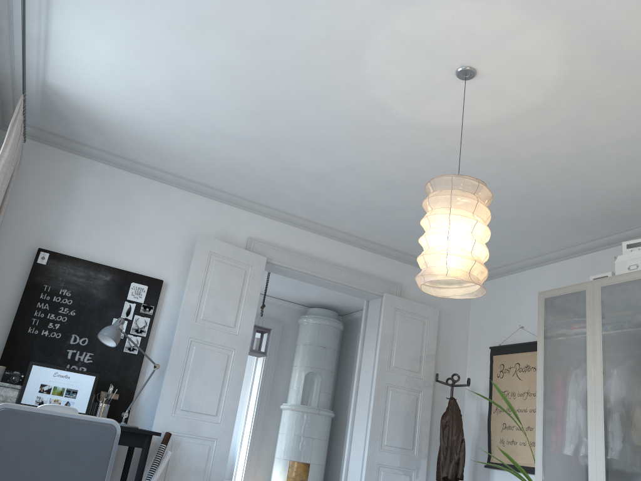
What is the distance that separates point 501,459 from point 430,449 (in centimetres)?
67

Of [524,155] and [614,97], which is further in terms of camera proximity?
[524,155]

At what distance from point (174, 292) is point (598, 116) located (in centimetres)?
334

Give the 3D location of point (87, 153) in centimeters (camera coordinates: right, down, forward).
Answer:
(-189, -79, 450)

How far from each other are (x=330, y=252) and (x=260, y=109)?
2062 millimetres

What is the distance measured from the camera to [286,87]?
11.0 ft

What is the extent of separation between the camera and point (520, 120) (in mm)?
3323

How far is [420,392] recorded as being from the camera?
5381 mm

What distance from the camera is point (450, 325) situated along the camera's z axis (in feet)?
19.2

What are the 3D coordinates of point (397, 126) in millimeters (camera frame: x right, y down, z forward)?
(497, -801, 3571)

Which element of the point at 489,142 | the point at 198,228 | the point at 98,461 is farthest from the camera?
the point at 198,228

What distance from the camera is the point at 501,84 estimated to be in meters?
3.05

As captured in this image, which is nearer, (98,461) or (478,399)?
(98,461)

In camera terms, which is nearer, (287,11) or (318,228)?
(287,11)

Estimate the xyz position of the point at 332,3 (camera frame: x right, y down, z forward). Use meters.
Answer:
(0.06, -1.19, 2.68)

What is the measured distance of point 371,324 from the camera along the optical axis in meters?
5.56

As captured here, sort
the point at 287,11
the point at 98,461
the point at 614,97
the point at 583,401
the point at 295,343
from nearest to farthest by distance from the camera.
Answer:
the point at 98,461 < the point at 287,11 < the point at 614,97 < the point at 583,401 < the point at 295,343

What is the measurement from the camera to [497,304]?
5.67 m

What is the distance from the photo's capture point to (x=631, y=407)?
5697 millimetres

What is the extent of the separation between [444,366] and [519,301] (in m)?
1.00

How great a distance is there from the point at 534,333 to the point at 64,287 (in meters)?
4.04

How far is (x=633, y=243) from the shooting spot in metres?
3.90

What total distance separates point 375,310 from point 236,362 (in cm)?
161
